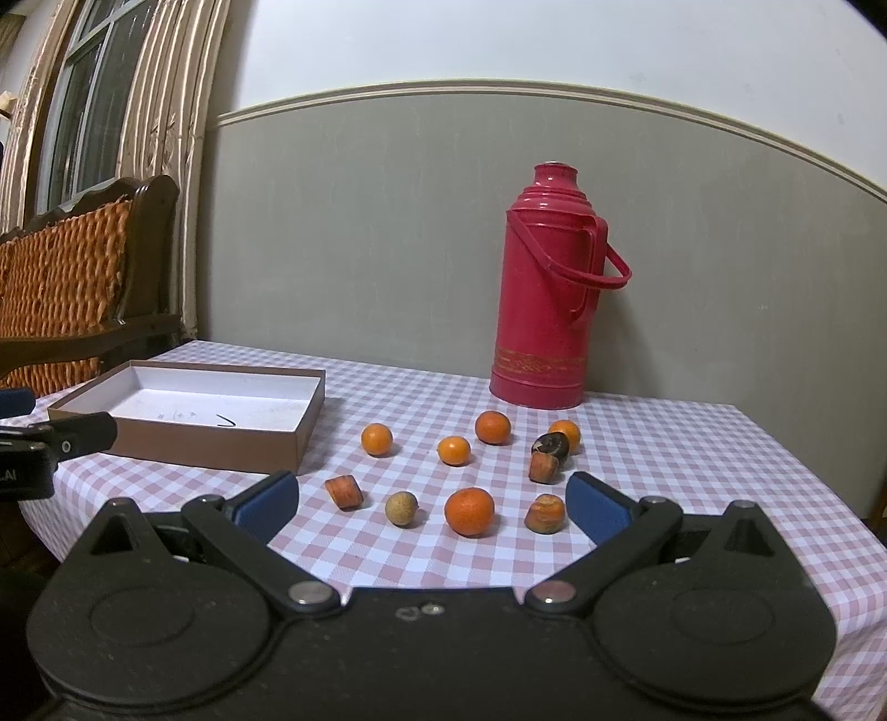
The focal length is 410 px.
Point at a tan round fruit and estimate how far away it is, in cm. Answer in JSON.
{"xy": [401, 508], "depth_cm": 30.6}
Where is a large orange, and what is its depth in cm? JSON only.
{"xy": [469, 512], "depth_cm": 29.7}
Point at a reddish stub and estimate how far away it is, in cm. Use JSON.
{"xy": [344, 492], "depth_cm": 32.1}
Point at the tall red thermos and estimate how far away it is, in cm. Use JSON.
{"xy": [546, 289], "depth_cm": 55.4}
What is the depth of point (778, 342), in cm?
60.3
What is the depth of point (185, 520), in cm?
7.5
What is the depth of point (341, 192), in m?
0.753
